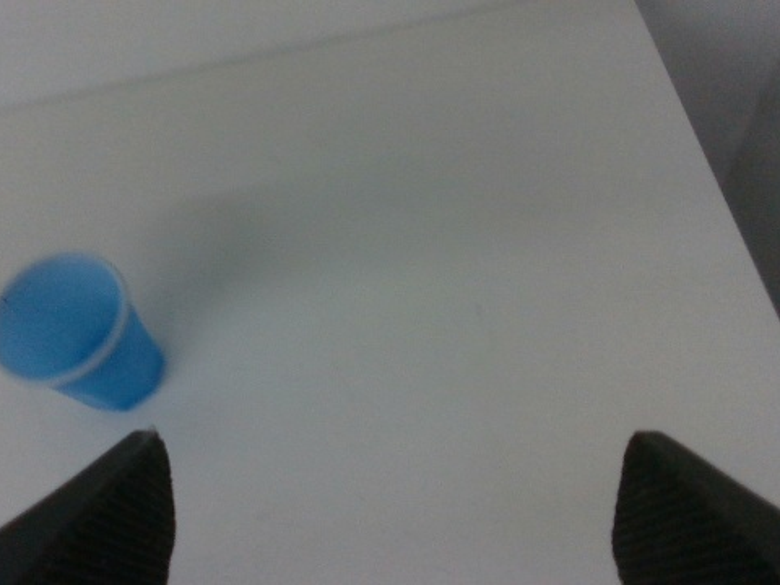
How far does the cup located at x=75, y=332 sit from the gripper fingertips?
about 33.8 cm
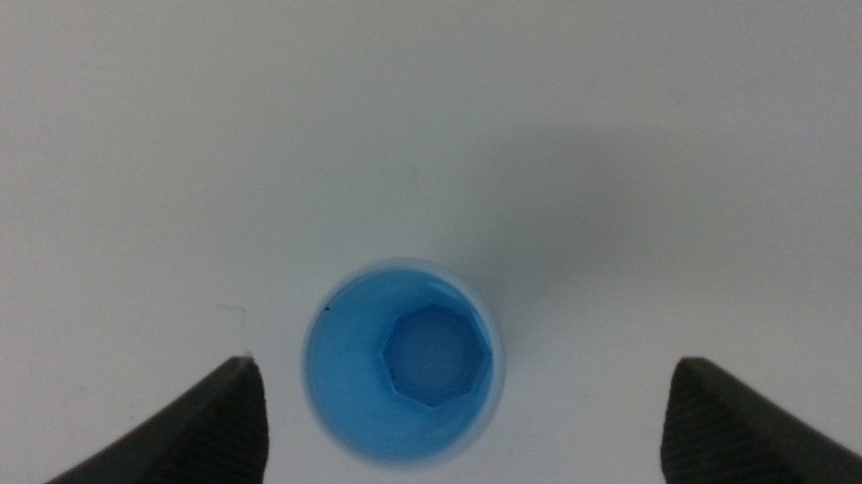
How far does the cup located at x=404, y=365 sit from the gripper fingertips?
about 18.6 cm
